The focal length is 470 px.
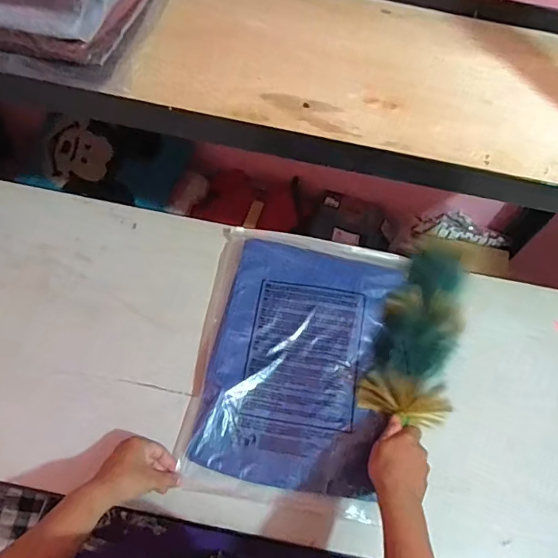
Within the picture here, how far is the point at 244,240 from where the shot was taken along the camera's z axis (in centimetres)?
75.0

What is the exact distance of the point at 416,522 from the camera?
48.0 centimetres

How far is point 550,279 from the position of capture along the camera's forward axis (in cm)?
120.5

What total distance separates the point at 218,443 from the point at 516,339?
1.547ft

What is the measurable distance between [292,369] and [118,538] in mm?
786

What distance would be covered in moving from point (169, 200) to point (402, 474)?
91.1 centimetres

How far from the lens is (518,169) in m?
0.683

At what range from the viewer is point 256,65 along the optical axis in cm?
75.3

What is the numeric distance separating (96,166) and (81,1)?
606 millimetres

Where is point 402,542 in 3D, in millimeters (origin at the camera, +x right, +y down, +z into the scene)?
(120, 258, 458)

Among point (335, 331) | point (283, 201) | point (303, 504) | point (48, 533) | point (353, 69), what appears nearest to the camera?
point (48, 533)

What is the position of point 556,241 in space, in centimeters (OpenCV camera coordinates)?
(67.7, -9.0, 117.6)

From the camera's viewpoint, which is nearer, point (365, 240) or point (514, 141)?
point (514, 141)

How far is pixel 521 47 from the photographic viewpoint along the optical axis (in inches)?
31.43

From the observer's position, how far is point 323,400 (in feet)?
2.114

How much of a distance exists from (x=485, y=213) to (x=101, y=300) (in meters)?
1.026

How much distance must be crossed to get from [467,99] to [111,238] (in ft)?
1.950

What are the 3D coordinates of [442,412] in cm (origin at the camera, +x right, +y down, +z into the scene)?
(21.3, 17.4, 61.9)

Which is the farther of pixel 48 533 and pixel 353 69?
pixel 353 69

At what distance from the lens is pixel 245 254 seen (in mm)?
735

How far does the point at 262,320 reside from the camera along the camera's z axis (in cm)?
68.8

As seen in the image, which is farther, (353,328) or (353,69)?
(353,69)

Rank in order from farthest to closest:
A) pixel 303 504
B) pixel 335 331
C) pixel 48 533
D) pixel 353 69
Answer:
pixel 353 69
pixel 335 331
pixel 303 504
pixel 48 533
